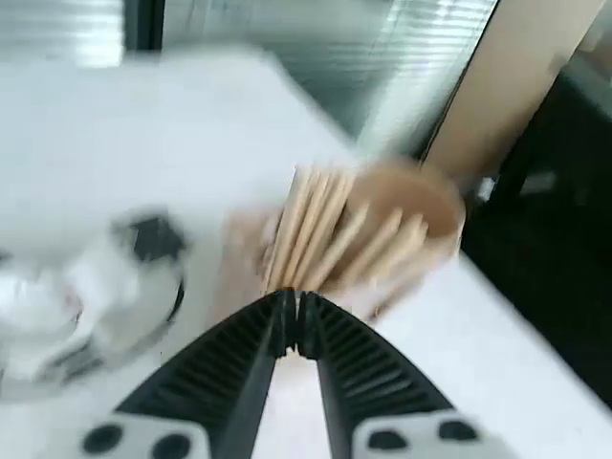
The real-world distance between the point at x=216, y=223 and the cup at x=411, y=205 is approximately 22.3 cm.
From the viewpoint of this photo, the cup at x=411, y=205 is 29.5 cm away.
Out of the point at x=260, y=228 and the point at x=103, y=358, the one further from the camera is the point at x=103, y=358.
